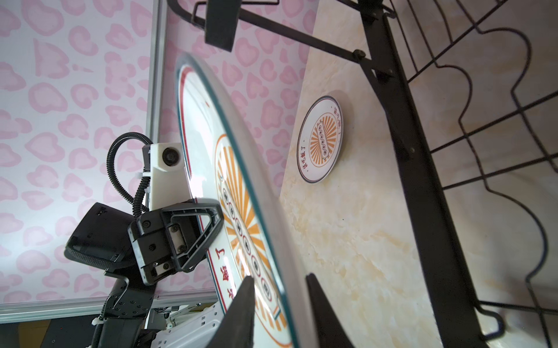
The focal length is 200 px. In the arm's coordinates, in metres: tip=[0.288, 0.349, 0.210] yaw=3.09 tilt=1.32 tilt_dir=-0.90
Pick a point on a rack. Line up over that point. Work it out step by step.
Rack: pixel (456, 302)
Spot straight below the gripper: (505, 273)
Offset right in the picture ≈ -0.015 m
Offset up in the picture ≈ -0.020 m
Picture right, in the arm's axes = (cos(yaw), sin(yaw)) = (cos(3.09), sin(3.09)) = (-0.999, 0.052)
Picture up, in the arm's axes = (-sin(yaw), cos(yaw)) = (-0.052, -0.999)
Move = offset right × picture right + offset up × picture up = -0.015 × (-0.999, 0.052) + (-0.020) × (-0.052, -0.999) = (0.016, 0.019) m
New position = tip + move = (0.288, 0.349) + (0.016, 0.019) = (0.304, 0.368) m
Length of the move = √(0.016² + 0.019²) = 0.025 m
Lined up already (within 0.02 m)? 0.025 ≥ 0.02, so no
